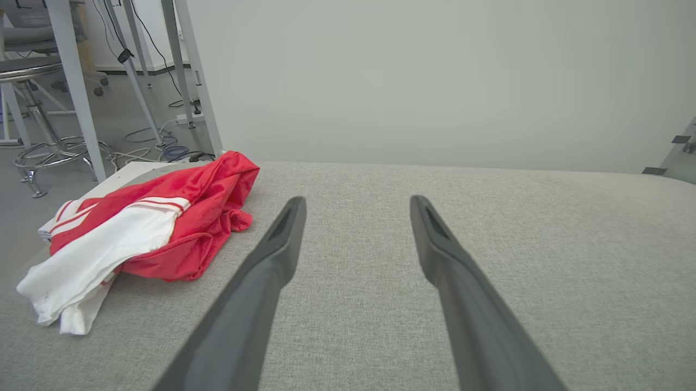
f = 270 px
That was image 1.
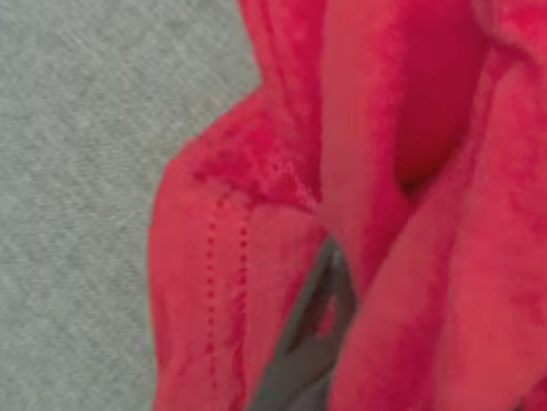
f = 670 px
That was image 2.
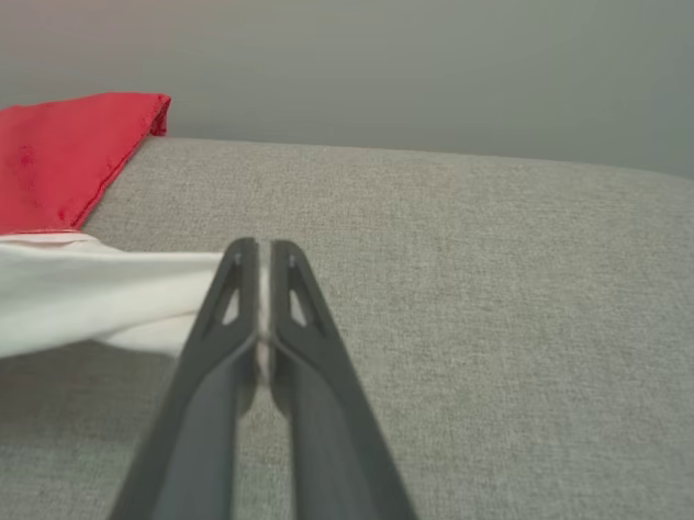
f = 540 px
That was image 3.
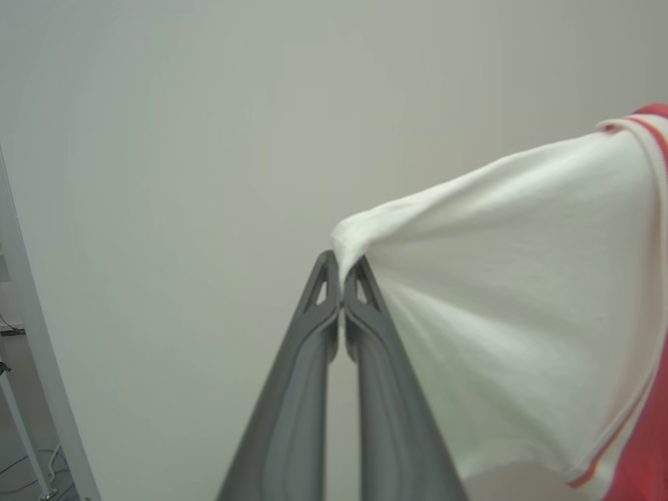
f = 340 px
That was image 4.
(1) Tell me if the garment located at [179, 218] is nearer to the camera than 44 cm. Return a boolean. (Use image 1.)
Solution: true
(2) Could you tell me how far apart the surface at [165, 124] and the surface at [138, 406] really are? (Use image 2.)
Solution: approximately 5.4 cm
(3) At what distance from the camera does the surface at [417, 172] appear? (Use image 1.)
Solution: approximately 44.7 cm
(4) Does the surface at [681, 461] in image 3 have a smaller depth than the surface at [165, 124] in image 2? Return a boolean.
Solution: false
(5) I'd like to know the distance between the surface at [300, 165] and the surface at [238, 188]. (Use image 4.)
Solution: approximately 5.9 cm
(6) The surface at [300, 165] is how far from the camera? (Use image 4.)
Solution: approximately 30.6 cm
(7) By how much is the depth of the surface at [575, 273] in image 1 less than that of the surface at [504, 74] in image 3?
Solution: 19.0 cm
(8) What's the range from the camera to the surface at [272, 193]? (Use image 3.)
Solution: approximately 27.6 cm
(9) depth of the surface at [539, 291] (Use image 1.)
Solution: approximately 24.9 cm
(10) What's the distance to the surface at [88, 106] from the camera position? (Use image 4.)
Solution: approximately 23.2 cm
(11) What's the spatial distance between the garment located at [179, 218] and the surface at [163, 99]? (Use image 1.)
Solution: approximately 224.9 cm
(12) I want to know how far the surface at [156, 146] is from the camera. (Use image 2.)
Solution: approximately 13.2 cm
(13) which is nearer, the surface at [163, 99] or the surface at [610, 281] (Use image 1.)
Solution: the surface at [610, 281]
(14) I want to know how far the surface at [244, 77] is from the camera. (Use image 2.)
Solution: approximately 12.4 cm
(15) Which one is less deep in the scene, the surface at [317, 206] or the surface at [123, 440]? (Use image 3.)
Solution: the surface at [123, 440]
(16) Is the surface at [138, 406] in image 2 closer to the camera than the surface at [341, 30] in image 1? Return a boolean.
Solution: true
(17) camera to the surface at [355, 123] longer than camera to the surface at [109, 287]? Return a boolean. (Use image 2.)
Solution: false
